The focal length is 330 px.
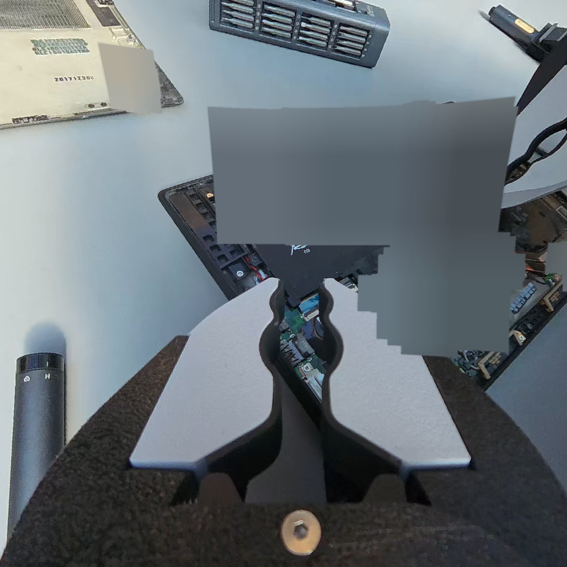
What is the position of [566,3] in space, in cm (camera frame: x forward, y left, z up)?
(66.4, -57.1, 55.7)

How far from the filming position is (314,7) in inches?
12.48

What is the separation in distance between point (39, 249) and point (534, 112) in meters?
0.324

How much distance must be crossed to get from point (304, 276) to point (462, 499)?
0.495ft

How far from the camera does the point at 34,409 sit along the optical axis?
137 millimetres

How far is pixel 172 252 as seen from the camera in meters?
0.203

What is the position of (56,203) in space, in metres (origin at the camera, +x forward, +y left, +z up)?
(0.204, 0.131, 0.045)

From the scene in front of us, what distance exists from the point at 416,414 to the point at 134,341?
0.485ft

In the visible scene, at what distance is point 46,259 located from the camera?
0.609 ft

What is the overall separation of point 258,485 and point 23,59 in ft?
1.059

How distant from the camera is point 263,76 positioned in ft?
1.029

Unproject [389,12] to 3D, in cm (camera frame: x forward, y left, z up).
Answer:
(44.3, -14.1, 34.7)

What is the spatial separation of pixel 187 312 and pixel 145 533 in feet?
0.470

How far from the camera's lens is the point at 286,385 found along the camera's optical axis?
174mm

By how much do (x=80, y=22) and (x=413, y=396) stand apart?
374mm

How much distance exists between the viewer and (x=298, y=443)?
0.525ft

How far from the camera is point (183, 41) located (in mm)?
313

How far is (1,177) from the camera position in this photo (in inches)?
8.10
